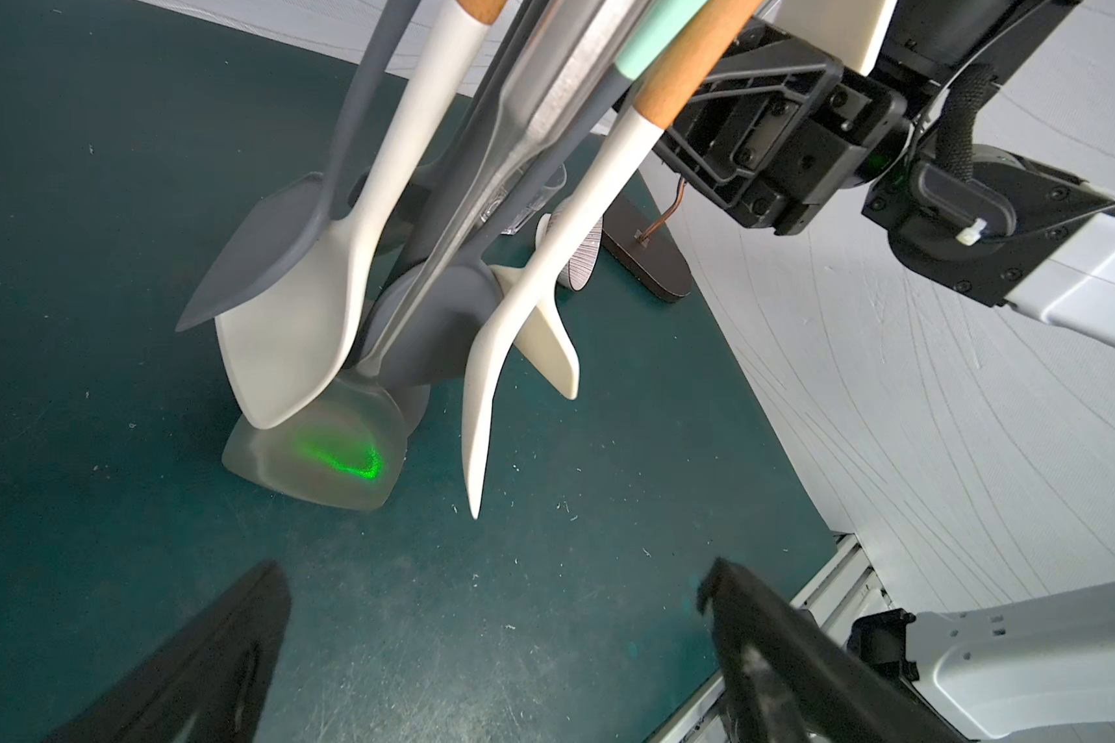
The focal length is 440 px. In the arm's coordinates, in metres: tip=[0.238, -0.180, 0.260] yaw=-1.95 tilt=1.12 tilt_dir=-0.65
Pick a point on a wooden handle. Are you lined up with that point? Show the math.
Wooden handle: at (676, 73)
Spot straight below the gripper: (307, 624)
Offset right in the picture ~ 0.017 m
Offset up in the picture ~ 0.106 m
Picture right, in the arm's axes = (cos(yaw), sin(yaw)) = (cos(-1.95), sin(-1.95)) = (-0.370, -0.929)
Picture up, in the arm's axes = (-sin(yaw), cos(yaw)) = (0.929, -0.370)
Move = offset right * picture right + offset up * picture up = 0.017 * (-0.370, -0.929) + 0.106 * (0.929, -0.370) = (0.092, -0.055) m
New position = tip + move = (0.238, -0.180) + (0.092, -0.055) = (0.330, -0.235) m
Length of the move = sqrt(0.092**2 + (-0.055)**2) = 0.107 m
Lined up (within 0.02 m)? 0.107 >= 0.02, so no
